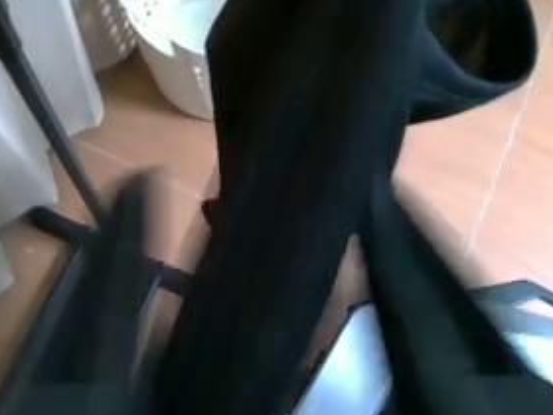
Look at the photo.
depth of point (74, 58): 106 centimetres
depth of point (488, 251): 131 centimetres
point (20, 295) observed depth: 120 centimetres
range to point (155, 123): 134 centimetres
